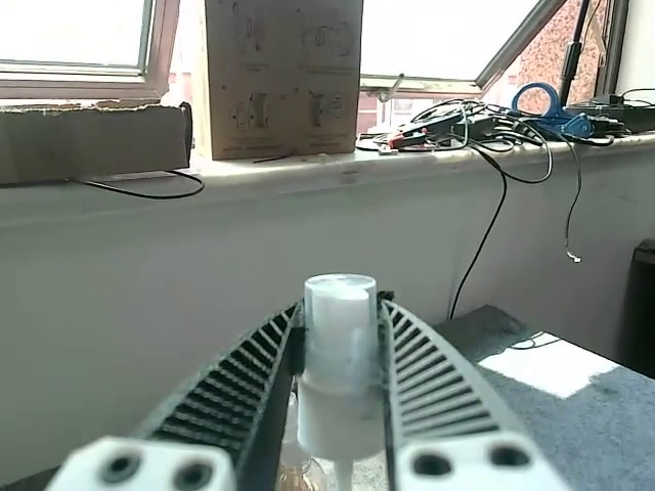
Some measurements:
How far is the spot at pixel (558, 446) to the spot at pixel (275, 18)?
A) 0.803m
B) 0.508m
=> B)
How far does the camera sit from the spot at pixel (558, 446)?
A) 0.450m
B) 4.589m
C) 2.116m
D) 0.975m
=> A)
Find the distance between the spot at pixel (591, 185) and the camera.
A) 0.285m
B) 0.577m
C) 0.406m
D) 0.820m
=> D)
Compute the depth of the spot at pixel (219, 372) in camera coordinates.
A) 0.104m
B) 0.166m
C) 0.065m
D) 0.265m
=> A)
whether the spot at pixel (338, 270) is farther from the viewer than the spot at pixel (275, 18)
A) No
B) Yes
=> B)
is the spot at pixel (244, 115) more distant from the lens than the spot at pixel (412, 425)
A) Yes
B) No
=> A)
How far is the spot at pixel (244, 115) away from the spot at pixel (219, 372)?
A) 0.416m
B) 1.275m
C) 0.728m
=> A)
